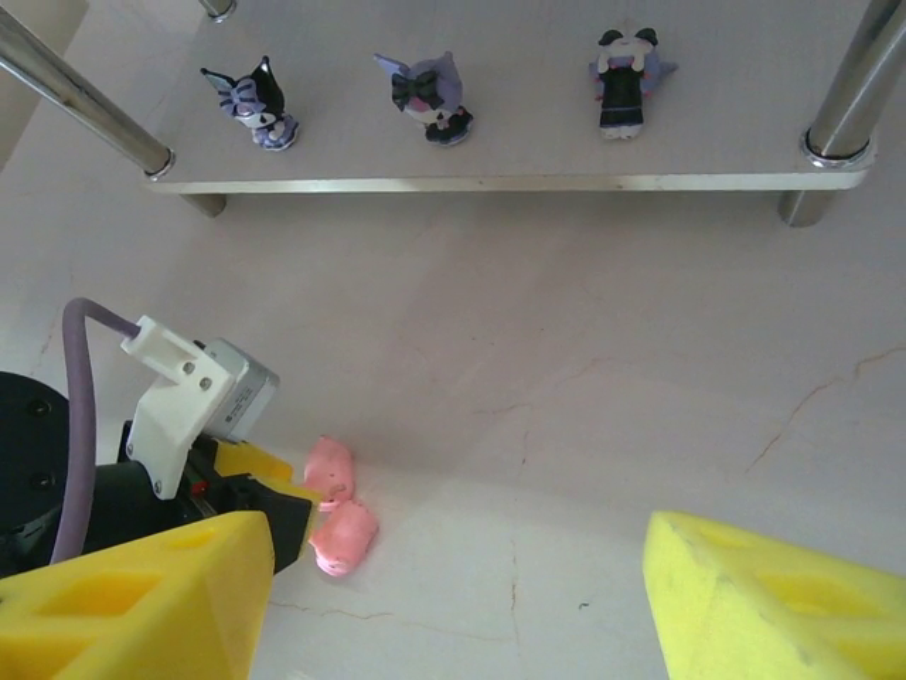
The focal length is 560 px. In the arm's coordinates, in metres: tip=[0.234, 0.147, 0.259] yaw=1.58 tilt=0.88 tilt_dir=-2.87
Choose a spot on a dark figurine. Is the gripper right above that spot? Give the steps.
Dark figurine: at (252, 98)
Spot straight below the gripper: (586, 550)
Offset right in the picture ≈ -0.178 m
Offset up in the picture ≈ 0.270 m
Picture right, in the arm's axes = (cos(yaw), sin(yaw)) = (cos(1.58), sin(1.58)) = (-0.009, 1.000)
Picture up, in the arm's axes = (-sin(yaw), cos(yaw)) = (-1.000, -0.009)
Move = offset right × picture right + offset up × picture up = -0.178 × (-0.009, 1.000) + 0.270 × (-1.000, -0.009) = (-0.268, -0.180) m
Goal = tip + move = (0.234, 0.147) + (-0.268, -0.180) = (-0.034, -0.033) m
Length of the move = √((-0.268)² + (-0.180)²) = 0.323 m
Lined up (within 0.02 m)? 0.323 ≥ 0.02, so no
